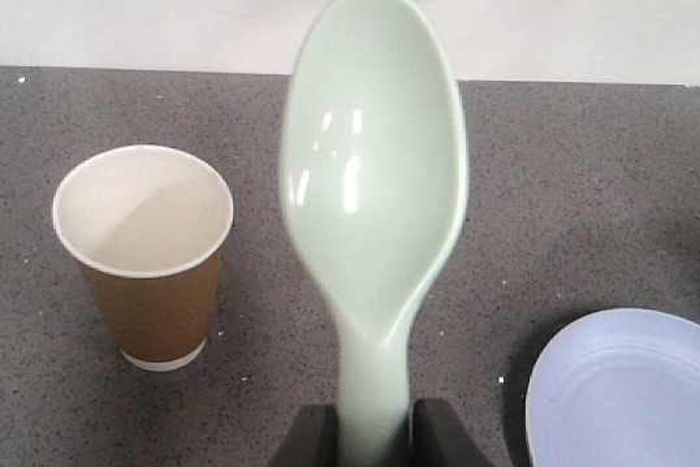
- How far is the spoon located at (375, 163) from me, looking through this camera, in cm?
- It's about 13.3 cm away.
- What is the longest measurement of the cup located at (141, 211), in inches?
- 4.8 in, roughly.
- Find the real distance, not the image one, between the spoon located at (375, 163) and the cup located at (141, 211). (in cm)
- Just about 28.9 cm.
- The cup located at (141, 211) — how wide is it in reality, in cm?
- Best guess: 8.3 cm.
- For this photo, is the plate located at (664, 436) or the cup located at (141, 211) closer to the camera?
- The cup, it seems.
